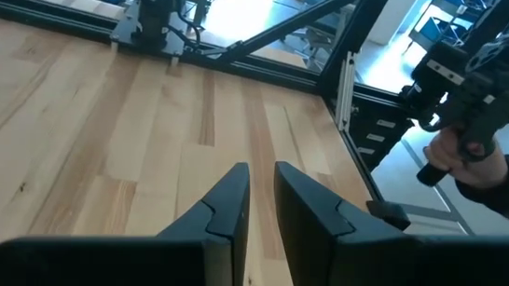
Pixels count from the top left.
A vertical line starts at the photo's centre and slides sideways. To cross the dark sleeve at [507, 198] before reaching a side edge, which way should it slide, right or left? right
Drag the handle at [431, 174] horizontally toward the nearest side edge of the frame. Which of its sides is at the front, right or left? right
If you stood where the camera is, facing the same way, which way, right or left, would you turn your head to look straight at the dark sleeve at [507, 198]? right
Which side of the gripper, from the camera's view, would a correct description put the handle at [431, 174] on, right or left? right
